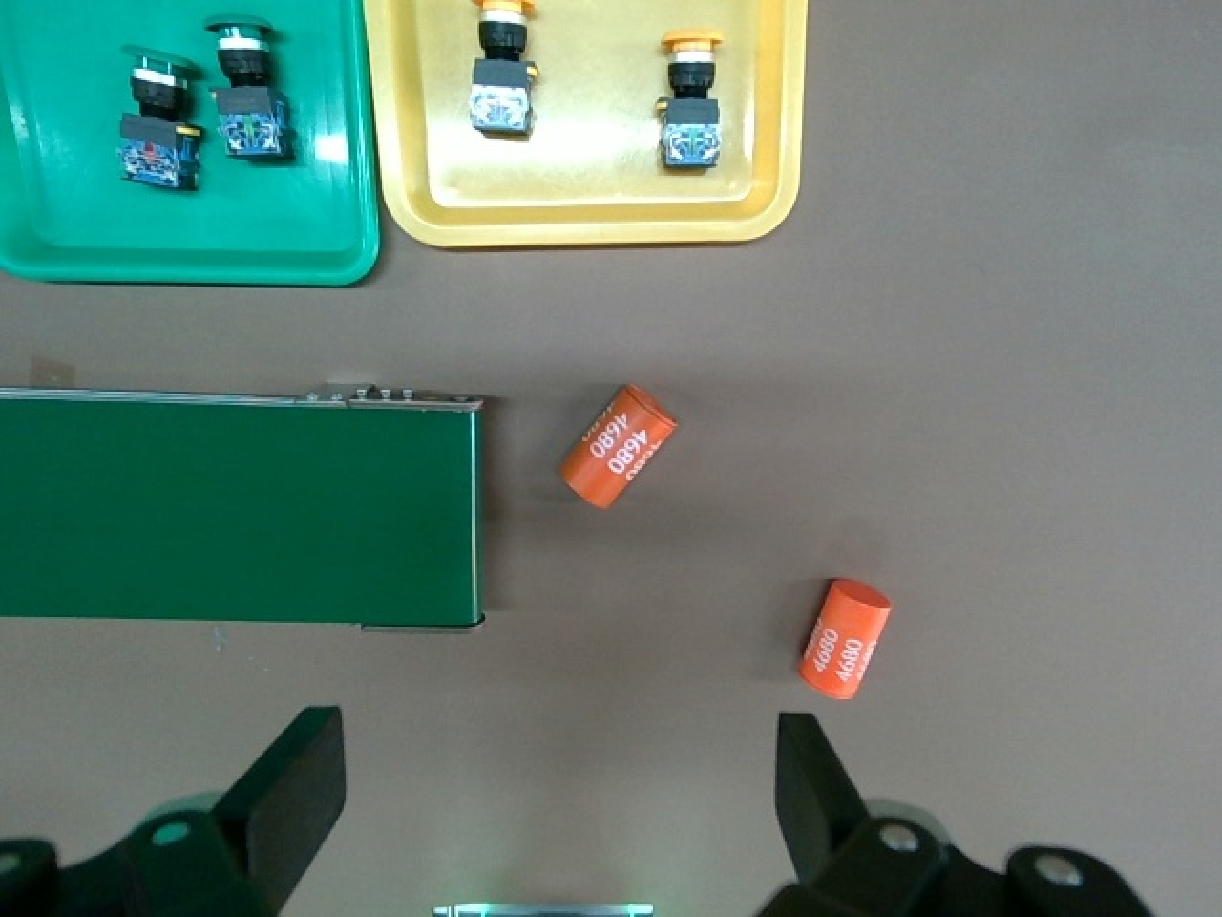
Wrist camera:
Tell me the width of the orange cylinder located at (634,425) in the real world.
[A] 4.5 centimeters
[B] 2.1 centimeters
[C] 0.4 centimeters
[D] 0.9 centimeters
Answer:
[A] 4.5 centimeters
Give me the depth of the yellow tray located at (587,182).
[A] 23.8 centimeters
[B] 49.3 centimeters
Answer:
[B] 49.3 centimeters
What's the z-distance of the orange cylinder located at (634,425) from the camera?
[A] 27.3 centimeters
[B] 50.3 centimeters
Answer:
[B] 50.3 centimeters
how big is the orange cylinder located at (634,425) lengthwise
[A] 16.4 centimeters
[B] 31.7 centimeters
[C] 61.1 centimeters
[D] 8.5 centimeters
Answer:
[D] 8.5 centimeters
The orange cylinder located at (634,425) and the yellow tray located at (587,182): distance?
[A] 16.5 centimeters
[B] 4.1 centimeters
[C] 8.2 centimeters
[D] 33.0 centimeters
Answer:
[A] 16.5 centimeters
